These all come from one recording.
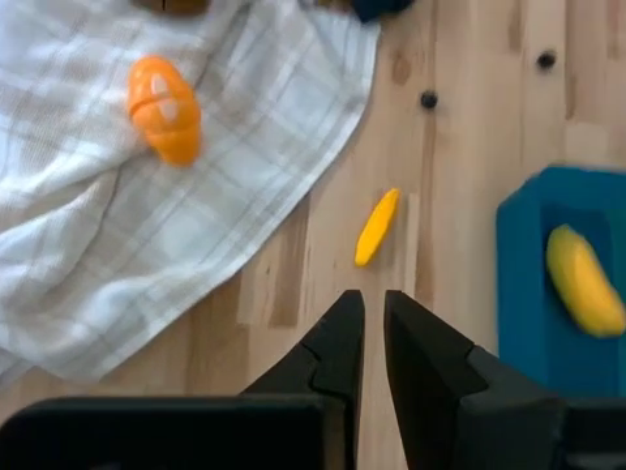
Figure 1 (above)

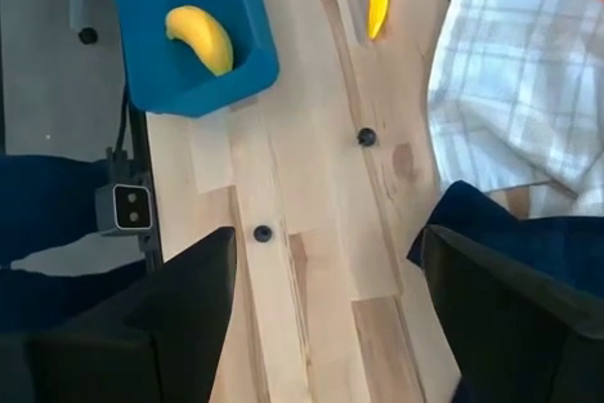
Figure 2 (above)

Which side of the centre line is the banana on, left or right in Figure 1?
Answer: right
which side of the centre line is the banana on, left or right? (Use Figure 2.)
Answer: left
